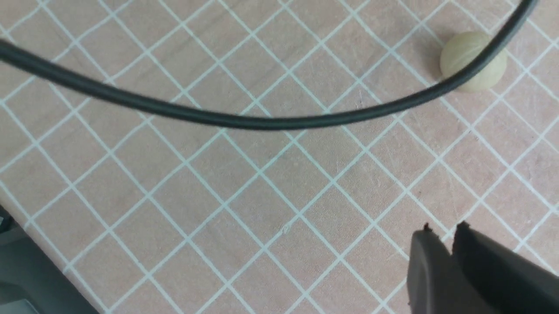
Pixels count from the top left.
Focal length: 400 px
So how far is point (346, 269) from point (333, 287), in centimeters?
The real-world distance between point (346, 269) and point (333, 287) is approximately 1.7 cm.
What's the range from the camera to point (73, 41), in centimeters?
Point (73, 41) has a depth from the camera of 35.6 cm.
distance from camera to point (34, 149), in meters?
Measured from the camera, point (34, 149) is 0.335 m away.
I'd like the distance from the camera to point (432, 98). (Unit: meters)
From the lens, point (432, 98) is about 0.351 m away.
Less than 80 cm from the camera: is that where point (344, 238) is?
yep
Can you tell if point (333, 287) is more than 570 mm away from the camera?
nope
